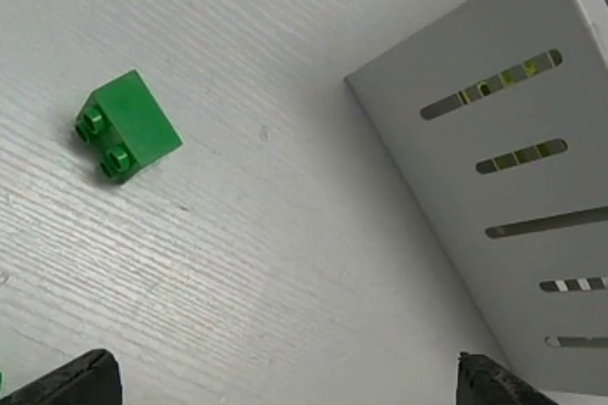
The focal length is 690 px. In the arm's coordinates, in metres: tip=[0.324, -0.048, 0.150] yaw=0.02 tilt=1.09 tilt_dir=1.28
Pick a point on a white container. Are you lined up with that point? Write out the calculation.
White container: pixel (605, 137)
Where the gripper would land if it went straight down: (116, 370)
Offset right in the picture ≈ 0.135 m
Offset up in the picture ≈ 0.082 m
Picture right, in the arm's axes = (cos(yaw), sin(yaw)) = (cos(0.02), sin(0.02)) = (1.000, 0.020)
Picture up, in the arm's axes = (-sin(yaw), cos(yaw)) = (-0.020, 1.000)
Move = offset right × picture right + offset up × picture up = 0.135 × (1.000, 0.020) + 0.082 × (-0.020, 1.000) = (0.133, 0.085) m
Goal = tip + move = (0.324, -0.048) + (0.133, 0.085) = (0.457, 0.037) m
Distance to move = √(0.133² + 0.085²) = 0.158 m
Lined up (within 0.02 m)? 0.158 ≥ 0.02, so no
